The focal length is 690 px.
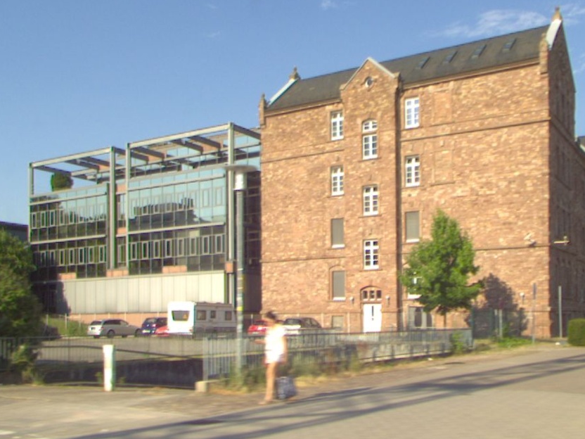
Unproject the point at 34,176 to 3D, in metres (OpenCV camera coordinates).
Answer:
(-26.26, -4.05, 72.66)

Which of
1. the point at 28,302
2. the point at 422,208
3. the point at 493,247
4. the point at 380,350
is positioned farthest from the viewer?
the point at 422,208

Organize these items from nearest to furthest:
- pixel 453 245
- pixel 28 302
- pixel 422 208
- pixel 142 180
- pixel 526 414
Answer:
pixel 526 414
pixel 28 302
pixel 453 245
pixel 422 208
pixel 142 180

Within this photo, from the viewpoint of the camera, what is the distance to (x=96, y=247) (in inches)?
2594

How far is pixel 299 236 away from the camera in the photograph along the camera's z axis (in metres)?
53.8

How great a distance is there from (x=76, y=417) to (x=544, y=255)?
37.5 m

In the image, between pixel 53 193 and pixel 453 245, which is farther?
pixel 53 193

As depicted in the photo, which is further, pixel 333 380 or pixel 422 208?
pixel 422 208

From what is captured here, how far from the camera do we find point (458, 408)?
11.1 meters

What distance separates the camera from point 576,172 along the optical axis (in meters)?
55.3

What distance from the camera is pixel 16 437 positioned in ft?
30.3

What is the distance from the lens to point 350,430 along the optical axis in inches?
358

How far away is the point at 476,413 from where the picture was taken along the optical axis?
10.5m

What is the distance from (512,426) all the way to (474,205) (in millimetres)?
38087

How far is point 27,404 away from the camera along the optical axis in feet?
42.0

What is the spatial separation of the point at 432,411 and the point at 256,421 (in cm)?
282

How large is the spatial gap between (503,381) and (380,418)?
6707 mm

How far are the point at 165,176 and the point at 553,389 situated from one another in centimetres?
5134

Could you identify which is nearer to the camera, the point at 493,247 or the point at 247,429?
the point at 247,429

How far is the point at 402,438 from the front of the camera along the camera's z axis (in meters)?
8.42

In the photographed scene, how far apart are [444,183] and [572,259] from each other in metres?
11.2

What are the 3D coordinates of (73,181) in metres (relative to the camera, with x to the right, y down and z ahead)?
(-22.71, -3.63, 73.86)

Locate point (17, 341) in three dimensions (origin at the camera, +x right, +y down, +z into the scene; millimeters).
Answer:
(-7192, 3085, 18176)
